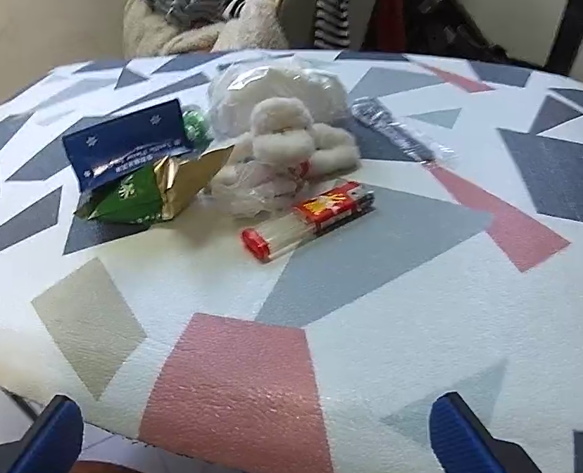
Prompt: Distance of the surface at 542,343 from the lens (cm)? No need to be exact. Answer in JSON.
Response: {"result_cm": 17}

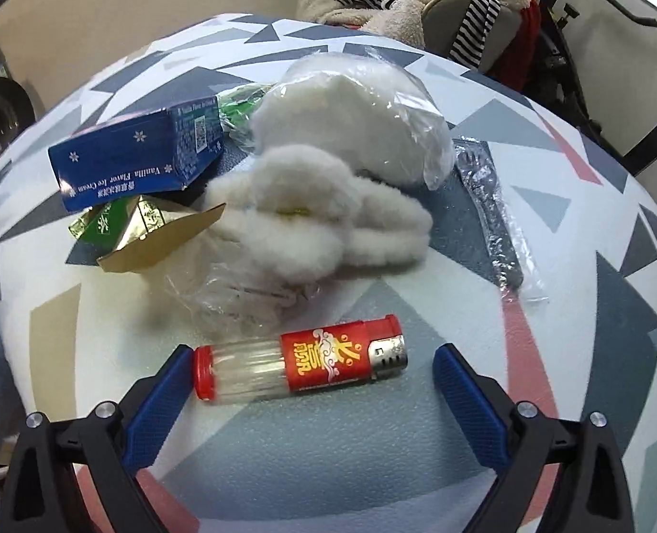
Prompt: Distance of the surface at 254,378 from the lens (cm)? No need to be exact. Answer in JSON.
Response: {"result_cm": 11}

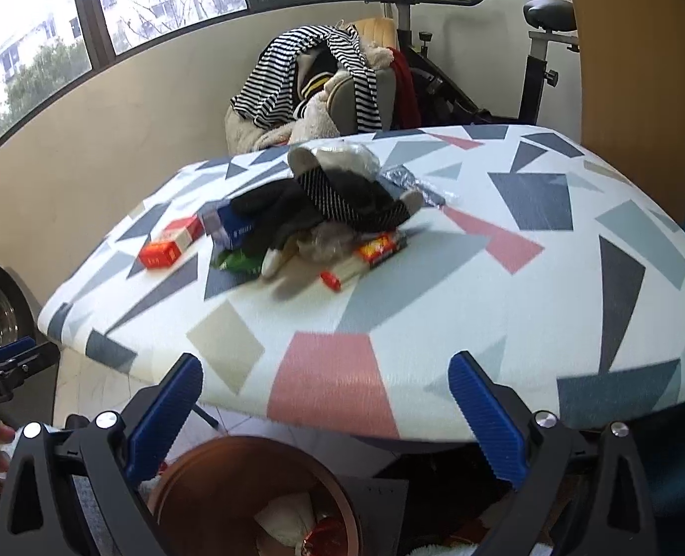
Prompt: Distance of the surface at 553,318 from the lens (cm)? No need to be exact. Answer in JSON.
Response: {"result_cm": 18}

